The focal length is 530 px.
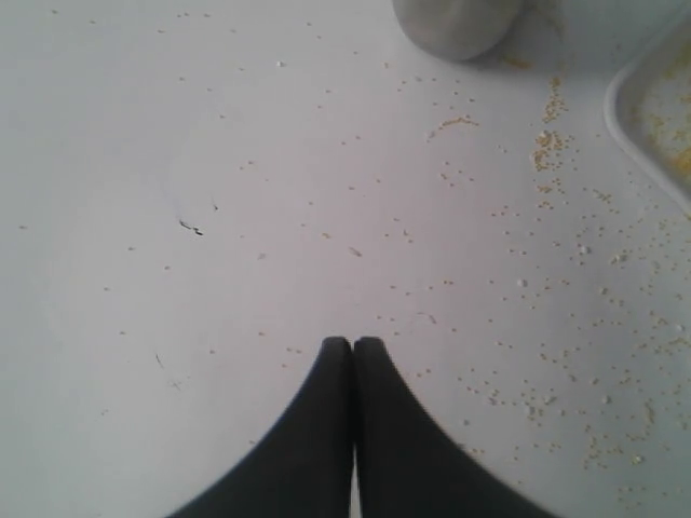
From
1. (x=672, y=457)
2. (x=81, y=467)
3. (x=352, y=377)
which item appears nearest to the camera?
(x=352, y=377)

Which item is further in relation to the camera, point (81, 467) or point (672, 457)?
point (672, 457)

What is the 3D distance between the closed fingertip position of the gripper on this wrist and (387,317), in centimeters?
16.7

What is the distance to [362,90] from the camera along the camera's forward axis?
12.03 inches

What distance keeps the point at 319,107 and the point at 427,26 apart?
7.2 centimetres

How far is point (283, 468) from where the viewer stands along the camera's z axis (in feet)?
0.23

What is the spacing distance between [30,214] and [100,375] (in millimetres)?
92

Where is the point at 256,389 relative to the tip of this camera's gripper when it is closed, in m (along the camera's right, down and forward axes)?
(-0.047, 0.047, 0.154)

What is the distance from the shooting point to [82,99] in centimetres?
29.4

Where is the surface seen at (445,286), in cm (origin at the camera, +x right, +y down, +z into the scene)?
(5.5, 2.8, 28.9)

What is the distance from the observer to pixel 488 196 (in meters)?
0.30

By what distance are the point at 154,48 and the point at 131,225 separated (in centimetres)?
10.2

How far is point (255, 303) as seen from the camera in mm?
281

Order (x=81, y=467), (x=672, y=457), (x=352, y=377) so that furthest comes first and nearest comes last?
(x=672, y=457)
(x=81, y=467)
(x=352, y=377)

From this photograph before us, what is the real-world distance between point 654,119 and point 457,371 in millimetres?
187

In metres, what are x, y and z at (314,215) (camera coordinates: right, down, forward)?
(-0.016, -0.011, 0.291)

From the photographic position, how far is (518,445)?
0.28 metres

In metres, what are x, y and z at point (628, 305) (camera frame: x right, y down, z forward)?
(0.157, 0.039, 0.295)

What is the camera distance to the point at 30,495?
259mm

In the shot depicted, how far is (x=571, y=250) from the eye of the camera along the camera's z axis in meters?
0.30

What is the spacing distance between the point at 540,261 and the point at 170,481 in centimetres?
22.4

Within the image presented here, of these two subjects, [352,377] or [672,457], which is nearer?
[352,377]

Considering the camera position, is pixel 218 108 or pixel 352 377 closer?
pixel 352 377

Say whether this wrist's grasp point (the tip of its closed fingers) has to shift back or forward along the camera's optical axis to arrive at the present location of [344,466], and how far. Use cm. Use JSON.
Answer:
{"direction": "back", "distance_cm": 4.5}

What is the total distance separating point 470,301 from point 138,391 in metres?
0.18

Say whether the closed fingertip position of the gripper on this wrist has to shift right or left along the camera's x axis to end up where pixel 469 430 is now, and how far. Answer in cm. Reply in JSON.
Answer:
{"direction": "right", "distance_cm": 6.3}

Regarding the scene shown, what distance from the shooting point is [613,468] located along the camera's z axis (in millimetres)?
280
